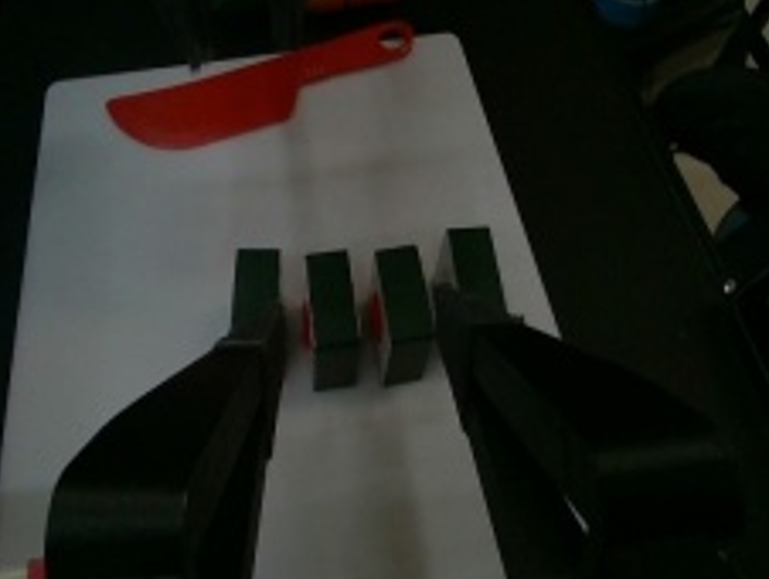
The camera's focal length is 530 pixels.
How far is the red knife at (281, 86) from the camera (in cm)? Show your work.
Actual span ≈ 17.5 cm
Edge pixels: (123, 132), (408, 51)
Span in pixels = √((408 − 123)² + (132 − 51)²) = 296 px
Depth = focal length × actual span ÷ span in pixels = 530 × 17.5 ÷ 296 = 31.3 cm
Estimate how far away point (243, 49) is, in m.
0.332
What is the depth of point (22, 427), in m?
0.227
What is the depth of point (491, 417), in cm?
11.9
